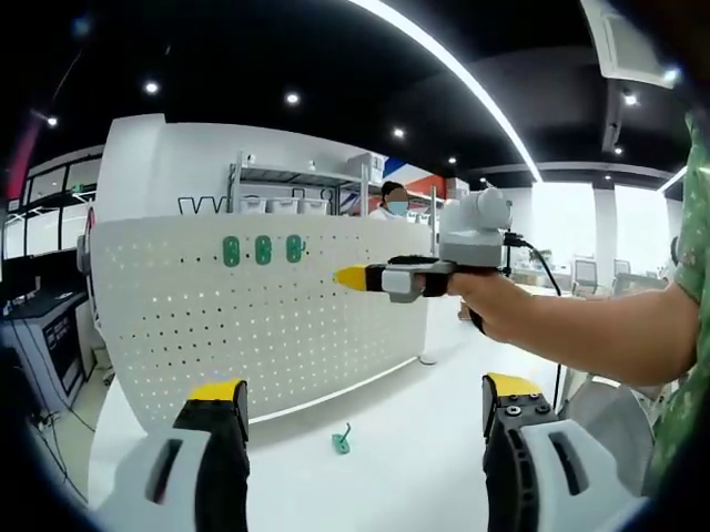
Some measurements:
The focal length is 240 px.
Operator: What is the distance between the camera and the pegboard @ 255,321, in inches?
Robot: 13.4 inches.
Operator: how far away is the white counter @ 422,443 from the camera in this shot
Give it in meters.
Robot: 0.307 meters.
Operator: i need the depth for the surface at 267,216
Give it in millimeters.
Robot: 333 millimeters.
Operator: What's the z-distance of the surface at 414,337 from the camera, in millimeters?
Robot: 603 millimeters.
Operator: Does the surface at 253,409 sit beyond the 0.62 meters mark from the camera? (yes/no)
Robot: No.
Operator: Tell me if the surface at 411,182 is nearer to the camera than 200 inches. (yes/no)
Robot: Yes.
